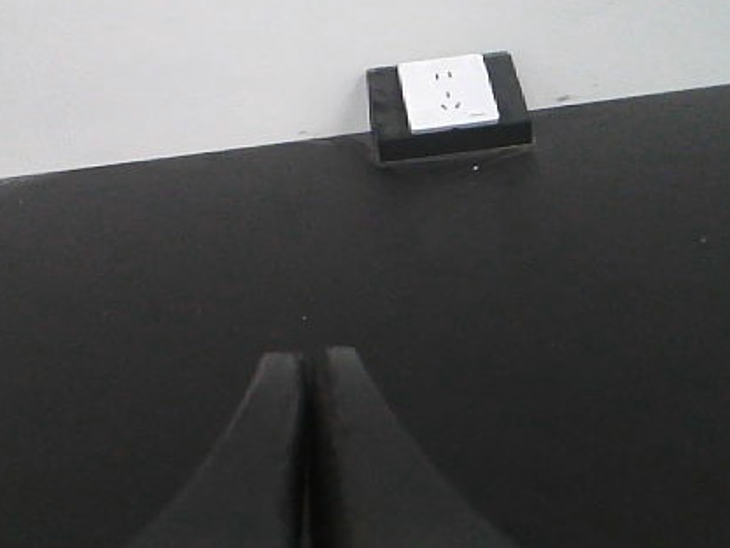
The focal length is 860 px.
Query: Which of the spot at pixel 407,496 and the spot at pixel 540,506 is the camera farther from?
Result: spot at pixel 540,506
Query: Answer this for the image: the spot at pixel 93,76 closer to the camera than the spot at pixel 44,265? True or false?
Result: false
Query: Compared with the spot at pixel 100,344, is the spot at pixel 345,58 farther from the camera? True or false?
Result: true
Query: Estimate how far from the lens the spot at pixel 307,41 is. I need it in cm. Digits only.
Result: 84.0
